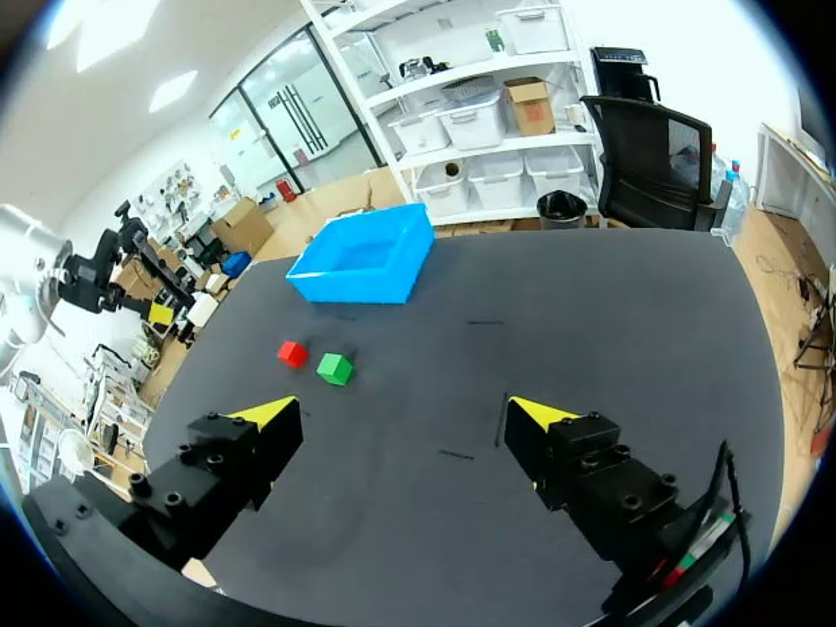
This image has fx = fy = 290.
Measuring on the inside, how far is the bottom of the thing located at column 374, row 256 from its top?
7.0 cm

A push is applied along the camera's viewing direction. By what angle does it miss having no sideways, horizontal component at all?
46°

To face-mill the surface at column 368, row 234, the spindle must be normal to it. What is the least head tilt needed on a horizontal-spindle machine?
7°

